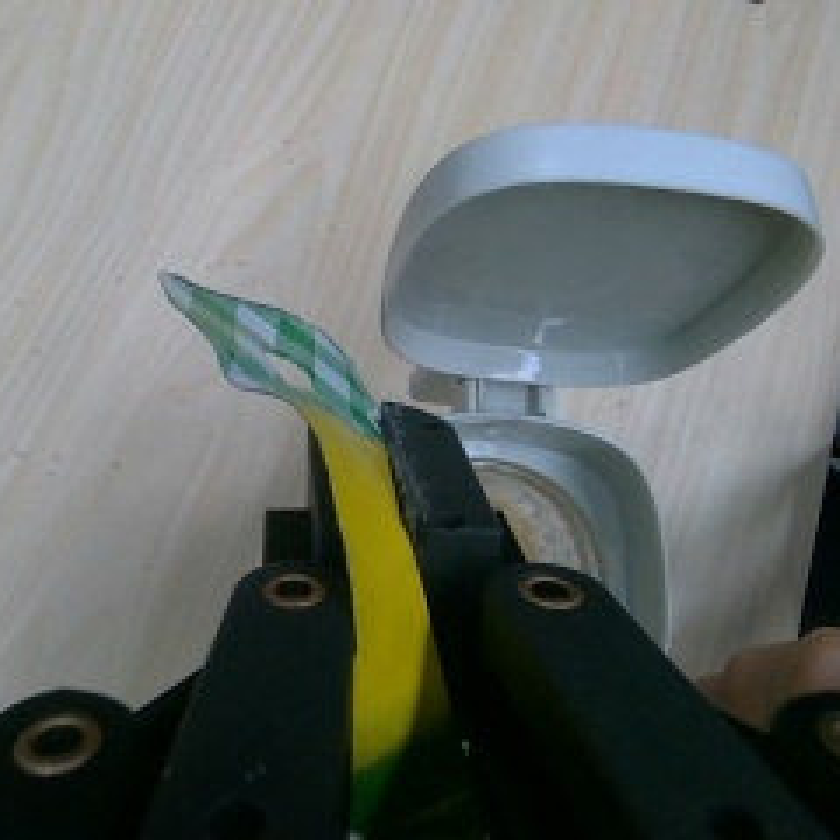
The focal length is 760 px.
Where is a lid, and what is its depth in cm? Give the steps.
Position in the image: (603, 246)
Endpoints: (393, 255), (820, 255)
Size in the image = 820 − 393 = 427 px
Actual size ≈ 7.3 cm
Distance from the camera = focal length × actual size / size in the image = 760 × 7.3 / 427 = 13.0 cm
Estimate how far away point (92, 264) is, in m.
0.30
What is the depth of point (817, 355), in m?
0.31
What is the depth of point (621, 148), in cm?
11.8
